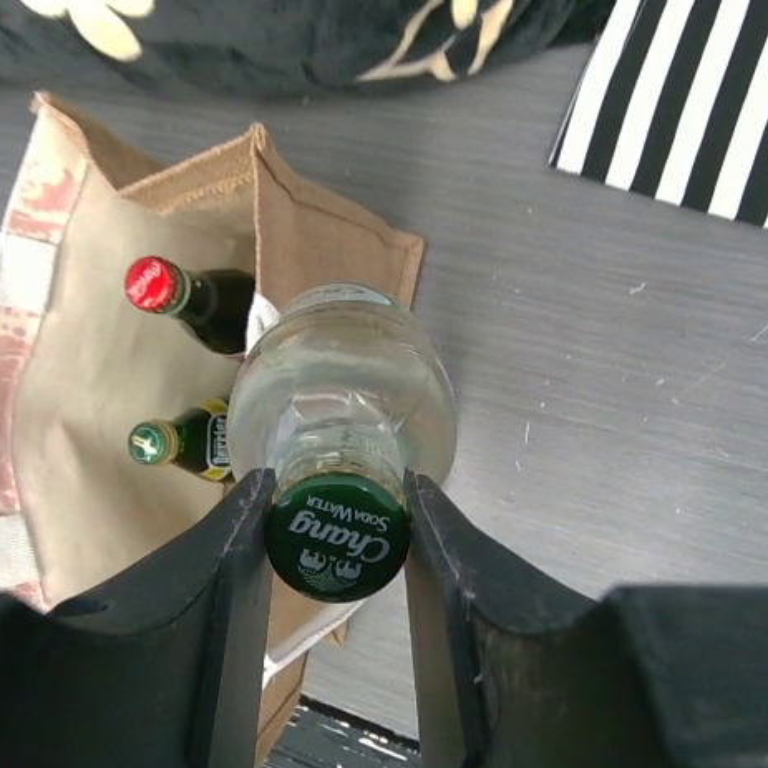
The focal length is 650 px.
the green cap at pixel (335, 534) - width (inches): 0.9
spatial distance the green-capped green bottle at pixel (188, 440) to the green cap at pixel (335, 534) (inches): 12.1
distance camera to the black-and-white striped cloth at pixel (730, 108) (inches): 18.4
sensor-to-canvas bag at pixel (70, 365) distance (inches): 15.6
